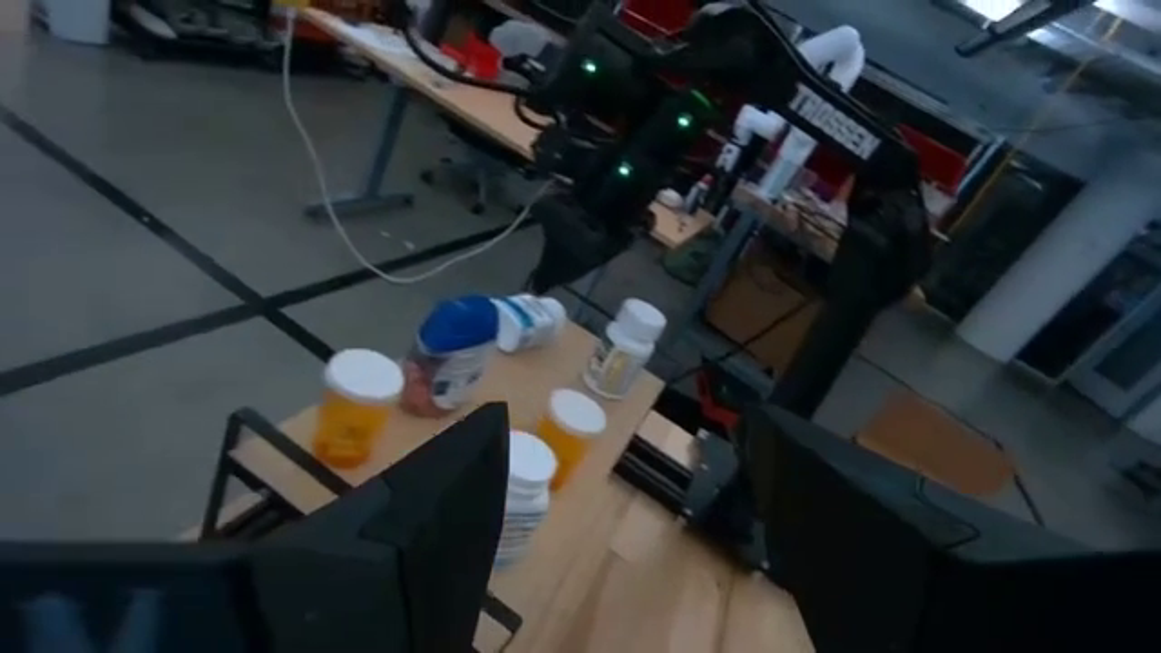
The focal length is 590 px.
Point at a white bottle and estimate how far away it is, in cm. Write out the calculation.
Position in the image: (626, 345)
Opposite edges: (601, 394), (648, 304)
Apparent size = √((648 - 601)² + (394 - 304)²) = 102 px
Real size ≈ 10.0 cm
Depth = focal length · real size / apparent size = 590 · 10.0 / 102 = 57.8 cm
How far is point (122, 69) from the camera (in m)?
2.915
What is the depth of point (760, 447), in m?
0.101
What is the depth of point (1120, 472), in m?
4.835
